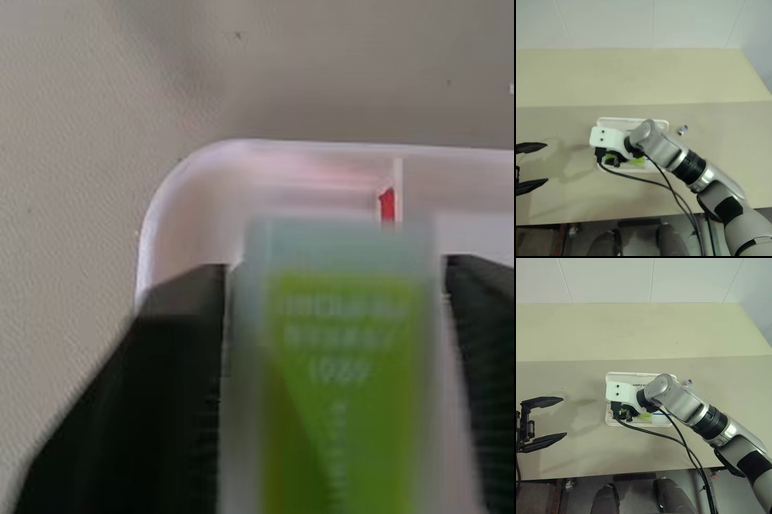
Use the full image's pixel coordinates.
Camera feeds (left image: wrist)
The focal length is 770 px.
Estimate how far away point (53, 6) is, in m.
0.132
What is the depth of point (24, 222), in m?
0.124
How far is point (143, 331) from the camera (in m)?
0.080
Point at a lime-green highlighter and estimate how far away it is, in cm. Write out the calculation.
Location: (333, 497)
Endpoints: (258, 451), (417, 451)
Apparent span = 417 - 258 = 159 px
Actual span ≈ 1.8 cm
Distance from the camera = focal length * actual span / apparent span = 770 * 1.8 / 159 = 8.7 cm
